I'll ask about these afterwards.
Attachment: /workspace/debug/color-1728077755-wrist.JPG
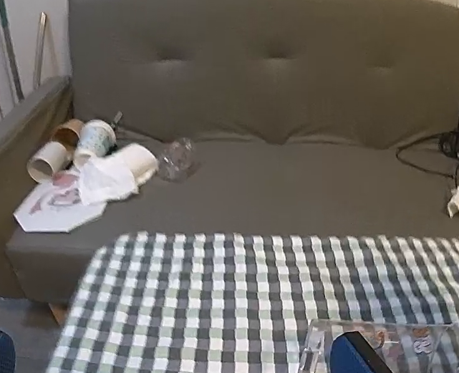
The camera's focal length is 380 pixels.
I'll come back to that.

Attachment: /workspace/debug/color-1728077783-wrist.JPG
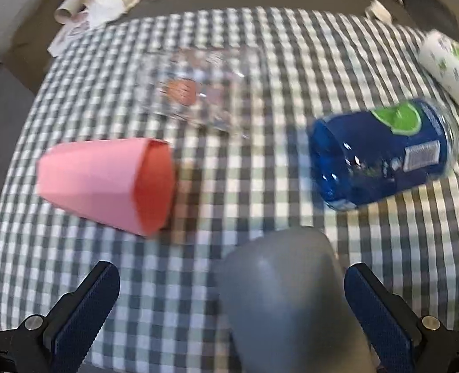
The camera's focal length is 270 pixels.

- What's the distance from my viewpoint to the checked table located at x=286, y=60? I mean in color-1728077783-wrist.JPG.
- I'd estimate 262 millimeters.
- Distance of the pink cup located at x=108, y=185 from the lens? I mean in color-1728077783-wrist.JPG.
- 153 millimeters or so.
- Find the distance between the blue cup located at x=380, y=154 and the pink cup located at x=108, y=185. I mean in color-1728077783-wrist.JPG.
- Somewhere around 164 millimeters.
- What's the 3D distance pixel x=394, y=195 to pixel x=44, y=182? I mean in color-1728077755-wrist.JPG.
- It comes to 831 millimeters.
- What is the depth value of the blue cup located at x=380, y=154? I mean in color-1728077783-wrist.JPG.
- It's roughly 147 millimeters from the lens.
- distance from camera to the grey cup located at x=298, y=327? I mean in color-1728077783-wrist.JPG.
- About 116 millimeters.
